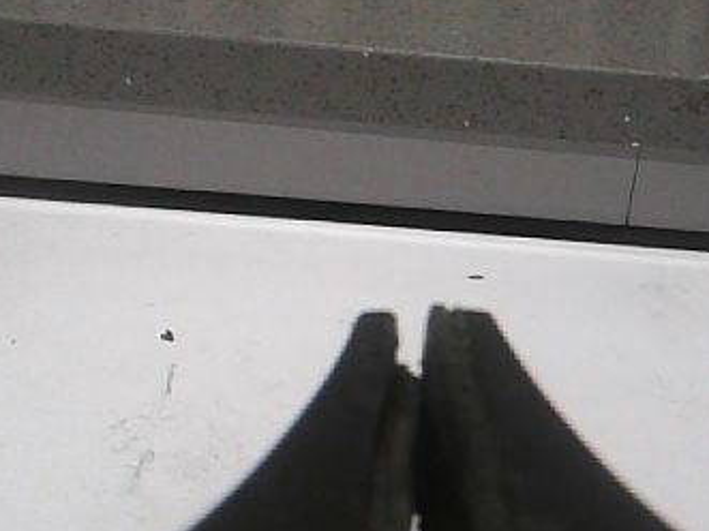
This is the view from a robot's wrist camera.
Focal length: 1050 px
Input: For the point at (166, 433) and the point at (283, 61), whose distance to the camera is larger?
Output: In terms of distance to the camera, between the point at (166, 433) and the point at (283, 61) the larger belongs to the point at (283, 61).
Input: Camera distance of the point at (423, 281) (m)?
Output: The distance from the camera to the point at (423, 281) is 0.497 meters.
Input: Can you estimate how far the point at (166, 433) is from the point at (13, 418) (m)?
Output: Measured in 3D, the distance from the point at (13, 418) to the point at (166, 433) is 0.055 meters.
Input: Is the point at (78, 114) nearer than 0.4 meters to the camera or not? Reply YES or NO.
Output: NO
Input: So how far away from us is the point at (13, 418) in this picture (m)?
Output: The depth of the point at (13, 418) is 0.401 meters.
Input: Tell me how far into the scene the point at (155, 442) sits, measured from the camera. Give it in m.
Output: The camera sees the point at (155, 442) at a depth of 0.394 meters.
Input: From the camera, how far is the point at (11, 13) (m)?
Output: The distance from the camera to the point at (11, 13) is 0.511 meters.
